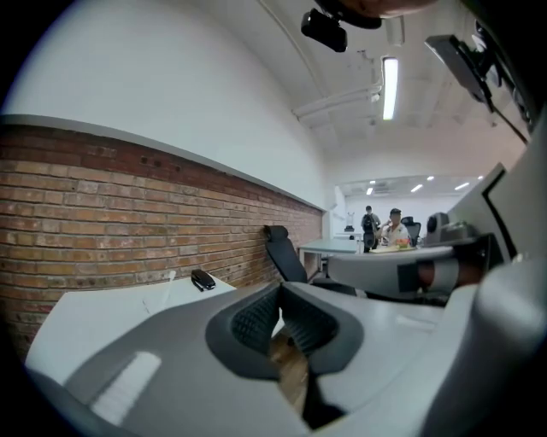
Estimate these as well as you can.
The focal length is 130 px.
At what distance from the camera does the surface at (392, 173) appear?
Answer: roughly 2.13 meters
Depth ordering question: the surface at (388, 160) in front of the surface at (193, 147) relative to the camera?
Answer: no
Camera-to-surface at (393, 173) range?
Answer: roughly 2.11 meters
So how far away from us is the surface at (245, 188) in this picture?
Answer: roughly 1.02 meters
